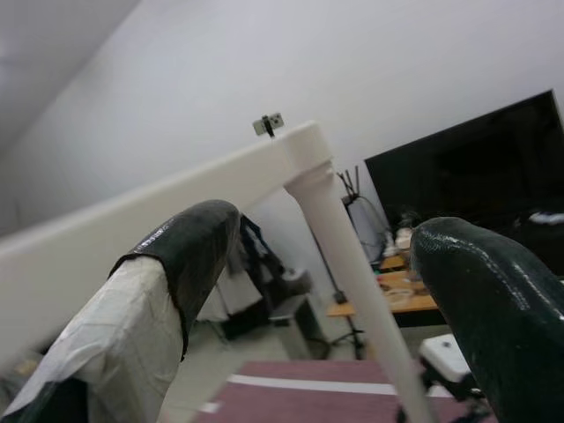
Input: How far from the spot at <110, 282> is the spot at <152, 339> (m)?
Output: 0.013 metres
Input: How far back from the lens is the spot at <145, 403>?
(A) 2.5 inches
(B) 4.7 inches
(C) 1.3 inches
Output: (A)
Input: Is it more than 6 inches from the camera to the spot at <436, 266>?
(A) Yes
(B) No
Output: (B)
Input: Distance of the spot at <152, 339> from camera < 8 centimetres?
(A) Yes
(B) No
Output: (A)
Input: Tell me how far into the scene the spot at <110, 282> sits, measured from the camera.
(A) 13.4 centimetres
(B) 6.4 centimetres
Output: (B)
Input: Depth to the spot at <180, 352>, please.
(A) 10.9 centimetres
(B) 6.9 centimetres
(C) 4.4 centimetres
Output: (B)
